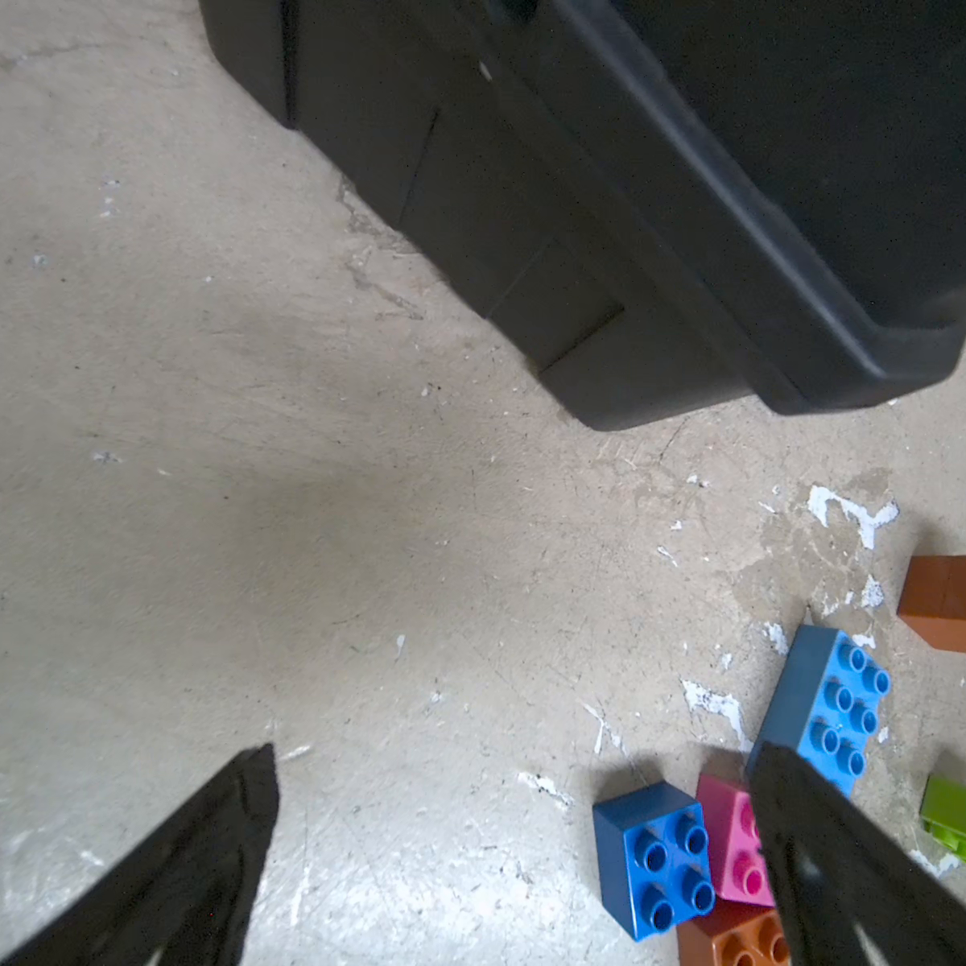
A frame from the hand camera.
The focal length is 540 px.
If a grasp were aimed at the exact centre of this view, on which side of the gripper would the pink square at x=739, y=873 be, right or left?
right
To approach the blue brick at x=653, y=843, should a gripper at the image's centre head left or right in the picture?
right
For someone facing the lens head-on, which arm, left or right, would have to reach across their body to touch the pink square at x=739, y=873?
right
